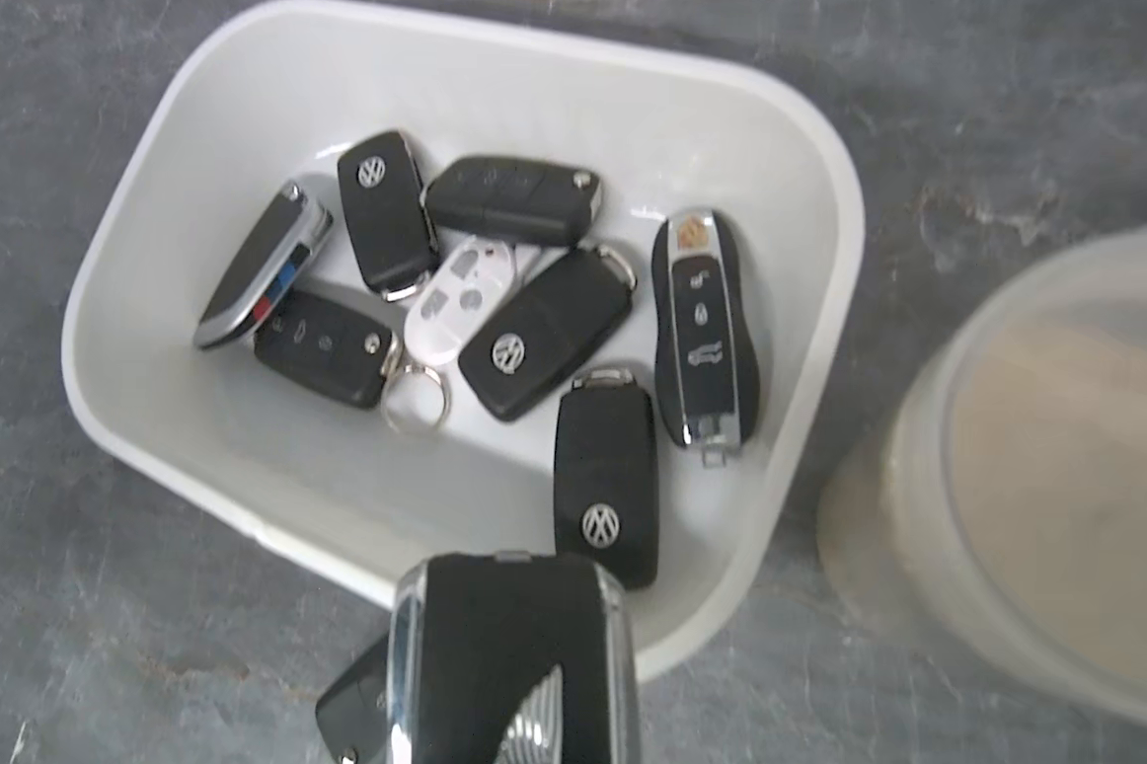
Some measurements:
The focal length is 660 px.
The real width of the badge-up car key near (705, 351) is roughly 29 mm.
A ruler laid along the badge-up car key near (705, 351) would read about 83 mm.
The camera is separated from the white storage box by 264 mm.
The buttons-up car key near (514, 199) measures 32 mm across.
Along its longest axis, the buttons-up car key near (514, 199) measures 67 mm.
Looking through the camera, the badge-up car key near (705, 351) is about 214 mm away.
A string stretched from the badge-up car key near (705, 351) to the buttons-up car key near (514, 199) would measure 87 mm.
